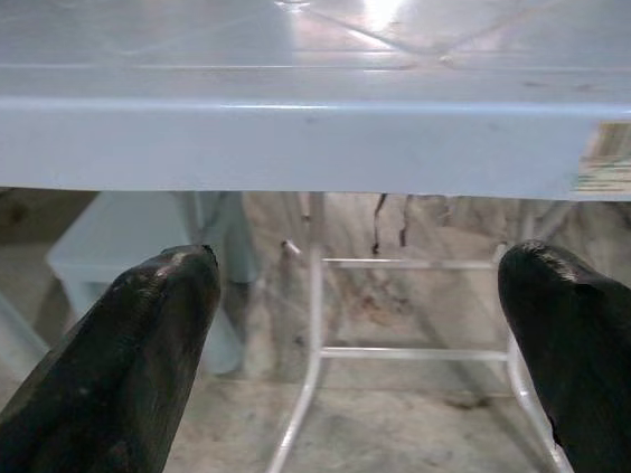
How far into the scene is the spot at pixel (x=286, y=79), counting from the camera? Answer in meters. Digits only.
0.199
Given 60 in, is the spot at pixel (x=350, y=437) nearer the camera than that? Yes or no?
Yes
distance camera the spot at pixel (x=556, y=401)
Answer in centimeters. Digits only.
7.8
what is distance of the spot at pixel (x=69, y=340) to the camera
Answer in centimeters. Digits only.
6.5
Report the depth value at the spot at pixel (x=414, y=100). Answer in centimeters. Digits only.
17.6
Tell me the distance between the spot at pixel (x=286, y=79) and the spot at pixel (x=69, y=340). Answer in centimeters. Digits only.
15.9
